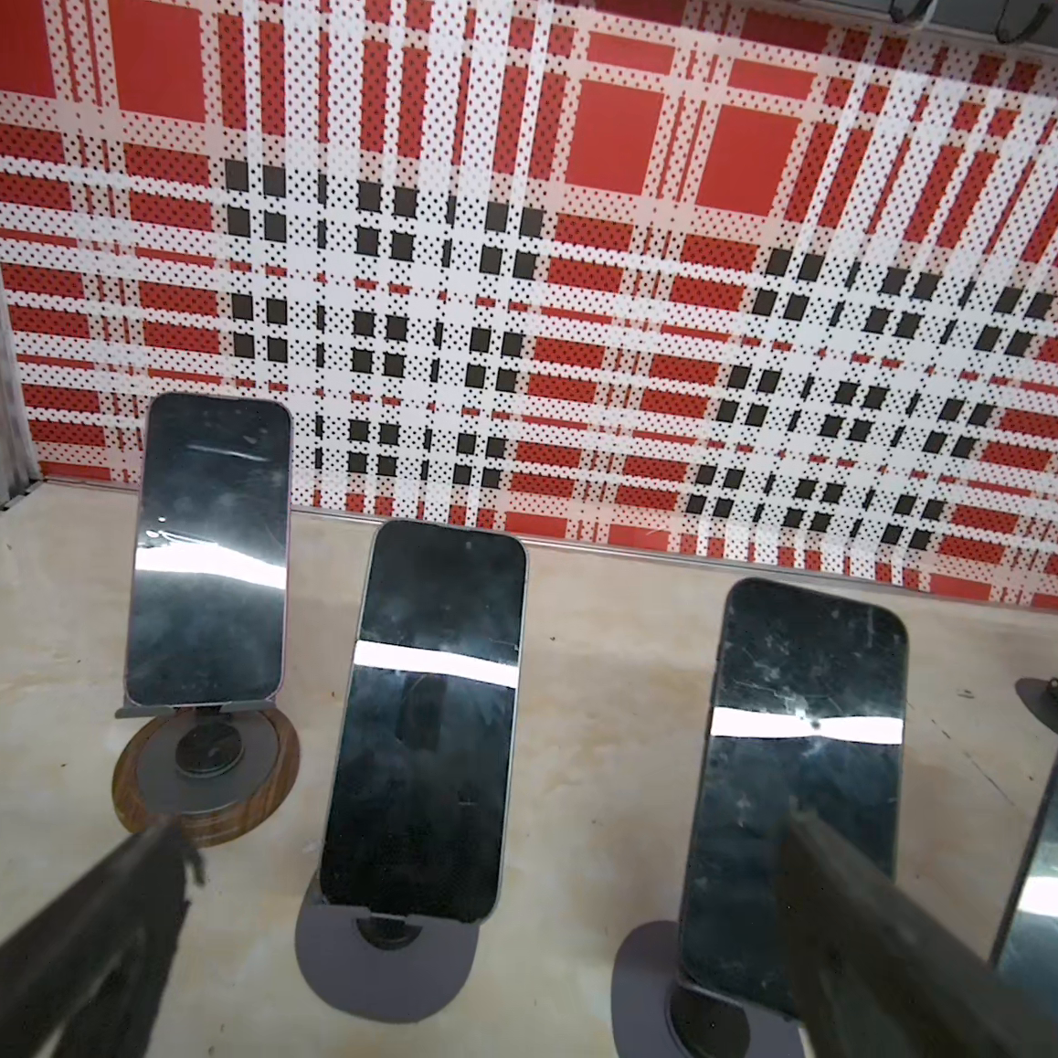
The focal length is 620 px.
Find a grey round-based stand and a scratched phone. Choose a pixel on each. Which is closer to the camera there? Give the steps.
Grey round-based stand: pixel (646, 964), depth ≈ 28.6 cm
Scratched phone: pixel (805, 744), depth ≈ 24.4 cm
Compare the depths: 24.4 < 28.6
Answer: scratched phone
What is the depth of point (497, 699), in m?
0.257
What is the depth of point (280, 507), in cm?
32.0
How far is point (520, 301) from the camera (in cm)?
57.1
